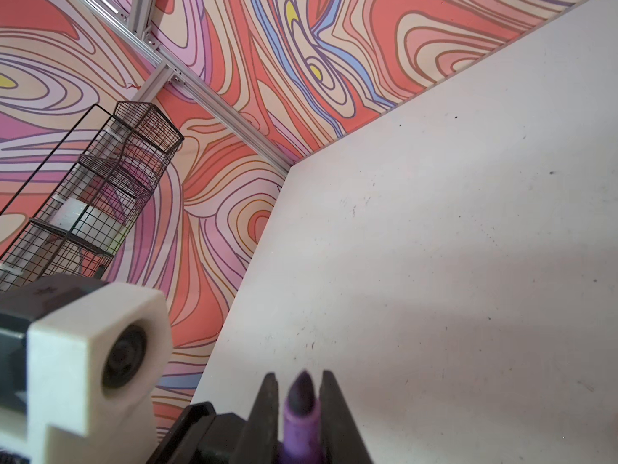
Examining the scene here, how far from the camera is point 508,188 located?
11.34 inches

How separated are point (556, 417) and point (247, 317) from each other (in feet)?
1.474

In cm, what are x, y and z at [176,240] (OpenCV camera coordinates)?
(-30.5, 1.8, 63.1)

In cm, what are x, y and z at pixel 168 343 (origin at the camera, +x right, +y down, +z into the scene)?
(-5.1, 3.7, 10.0)

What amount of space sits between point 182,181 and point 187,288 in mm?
235

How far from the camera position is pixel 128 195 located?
1.837 ft

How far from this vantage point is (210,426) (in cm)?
13.3

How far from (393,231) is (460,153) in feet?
0.392

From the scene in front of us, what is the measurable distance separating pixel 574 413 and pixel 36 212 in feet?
2.292

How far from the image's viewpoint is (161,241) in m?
0.612

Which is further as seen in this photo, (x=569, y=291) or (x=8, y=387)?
(x=569, y=291)

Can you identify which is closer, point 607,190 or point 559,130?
point 607,190

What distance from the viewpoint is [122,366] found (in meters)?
0.085

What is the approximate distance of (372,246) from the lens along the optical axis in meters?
0.387

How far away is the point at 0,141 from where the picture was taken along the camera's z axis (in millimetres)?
468

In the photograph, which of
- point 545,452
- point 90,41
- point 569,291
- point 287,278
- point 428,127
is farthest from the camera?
point 90,41

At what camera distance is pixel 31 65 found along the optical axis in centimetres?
50.5
